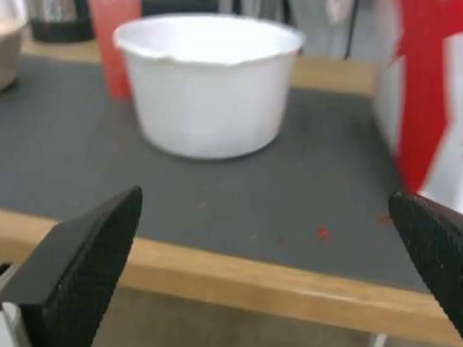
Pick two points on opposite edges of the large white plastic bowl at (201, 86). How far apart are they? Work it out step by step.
Actual size: about 18.0 cm
Edge pixels: (132, 86), (288, 86)
Size in pixels = 288 - 132 = 156 px
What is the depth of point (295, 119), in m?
0.45
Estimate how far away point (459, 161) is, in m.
0.23
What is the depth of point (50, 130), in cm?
38.0
